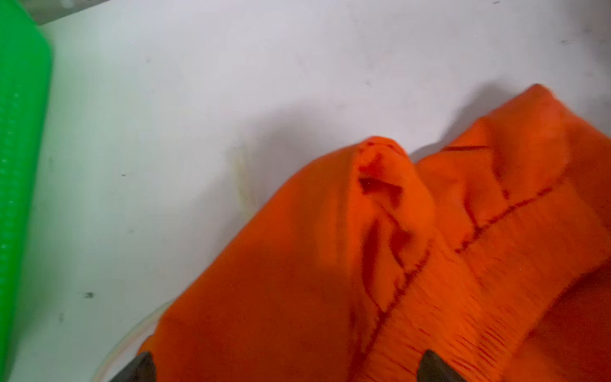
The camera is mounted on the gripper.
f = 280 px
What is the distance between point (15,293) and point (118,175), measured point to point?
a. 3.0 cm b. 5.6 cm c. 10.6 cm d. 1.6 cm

c. 10.6 cm

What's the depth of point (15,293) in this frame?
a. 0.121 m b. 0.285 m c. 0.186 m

c. 0.186 m

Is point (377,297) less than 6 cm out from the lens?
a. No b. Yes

a. No

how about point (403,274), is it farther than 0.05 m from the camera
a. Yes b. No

a. Yes

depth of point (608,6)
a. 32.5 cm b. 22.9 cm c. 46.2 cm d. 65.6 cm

b. 22.9 cm

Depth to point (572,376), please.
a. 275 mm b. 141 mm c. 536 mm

b. 141 mm

